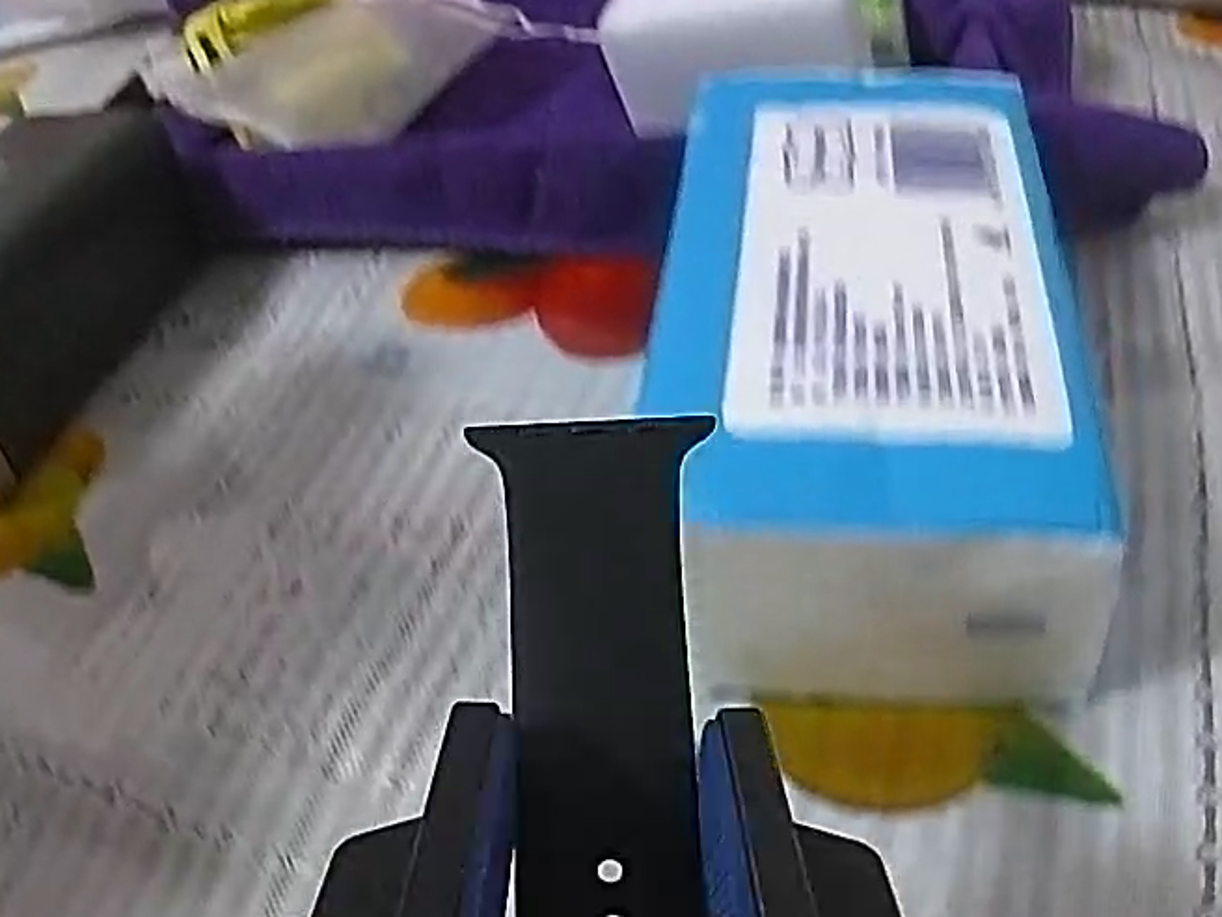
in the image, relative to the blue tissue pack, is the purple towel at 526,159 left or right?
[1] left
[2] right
[1] left
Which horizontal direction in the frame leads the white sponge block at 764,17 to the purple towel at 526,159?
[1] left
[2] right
[1] left
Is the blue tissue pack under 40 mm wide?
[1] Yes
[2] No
[2] No
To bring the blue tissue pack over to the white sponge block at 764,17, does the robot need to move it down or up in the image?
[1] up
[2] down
[1] up
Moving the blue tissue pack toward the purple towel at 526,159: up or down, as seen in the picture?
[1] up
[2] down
[1] up
